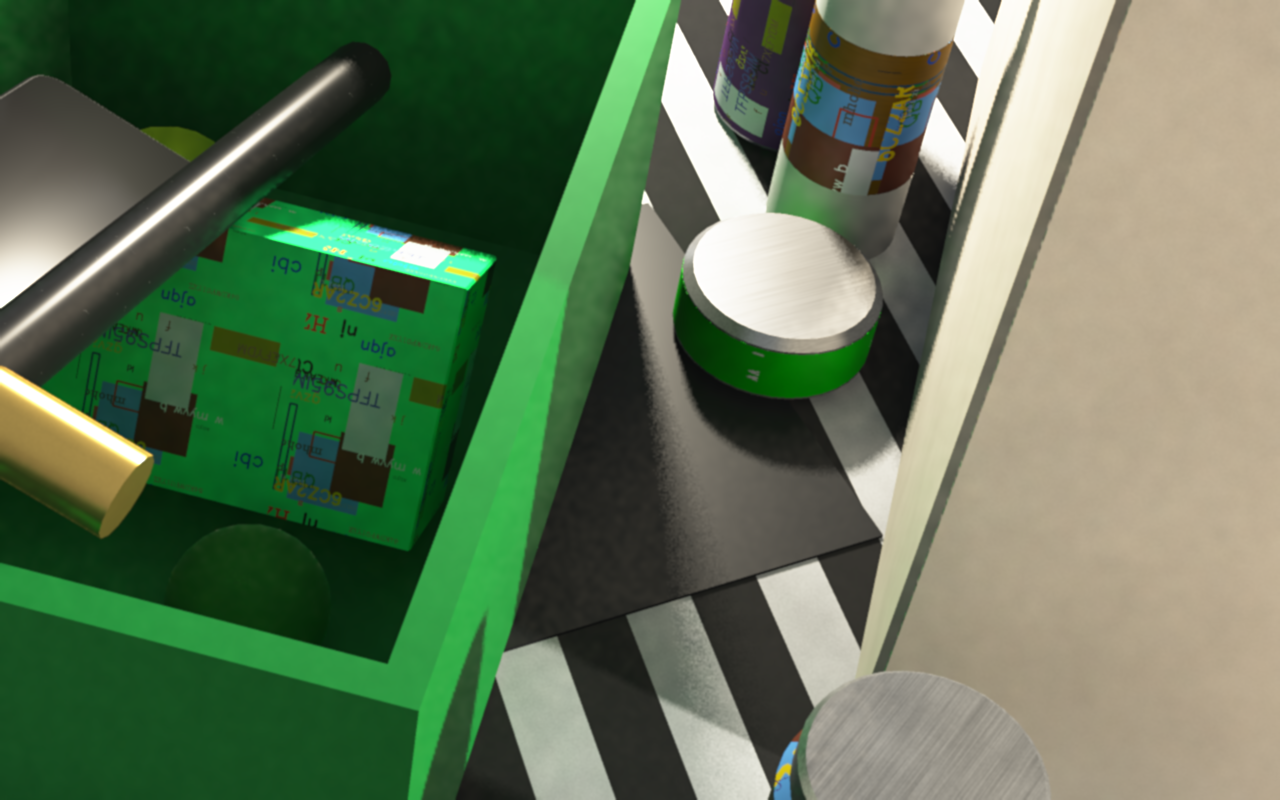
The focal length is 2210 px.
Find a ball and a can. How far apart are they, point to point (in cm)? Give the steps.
Ball: at (254, 582), depth ≈ 73.7 cm
Can: at (777, 305), depth ≈ 90.4 cm
Difference across the image ≈ 21.0 cm
Depth difference = 90.4 - 73.7 = 16.7 cm
Straight-line distance = sqrt(difference across the image^2 + depth difference^2) = sqrt(21.0^2 + 16.7^2) = 26.8 cm
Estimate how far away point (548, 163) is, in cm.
91.6
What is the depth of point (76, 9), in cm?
91.2
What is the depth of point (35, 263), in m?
0.70
